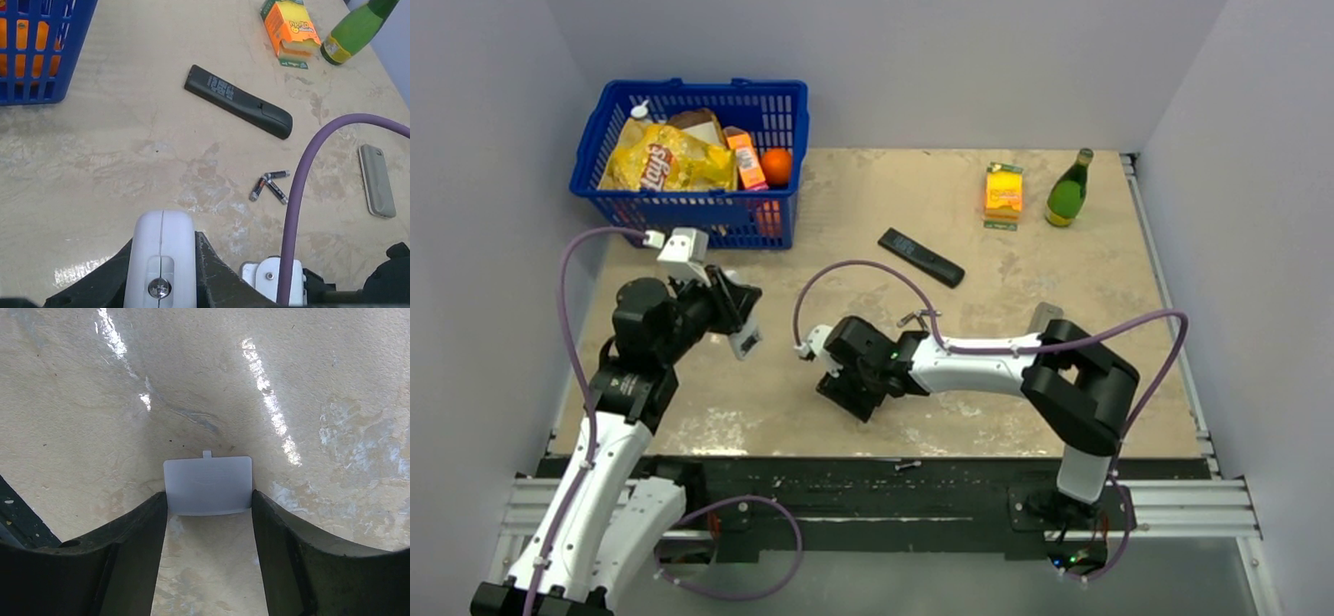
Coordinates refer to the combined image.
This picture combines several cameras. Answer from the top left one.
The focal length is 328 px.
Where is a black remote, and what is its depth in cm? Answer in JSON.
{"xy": [237, 102], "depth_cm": 49.3}
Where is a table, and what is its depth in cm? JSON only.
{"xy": [85, 171], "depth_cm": 37.4}
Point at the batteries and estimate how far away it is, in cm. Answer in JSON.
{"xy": [269, 186], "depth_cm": 46.8}
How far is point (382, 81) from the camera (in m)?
0.725
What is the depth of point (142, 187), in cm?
39.4
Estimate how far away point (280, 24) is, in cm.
58.8
